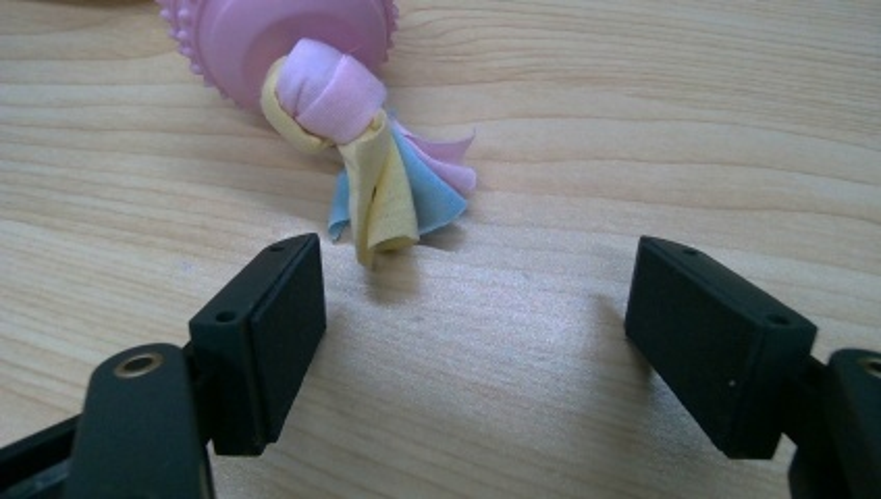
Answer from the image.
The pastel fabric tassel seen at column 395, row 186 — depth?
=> About 10.1 centimetres from the camera.
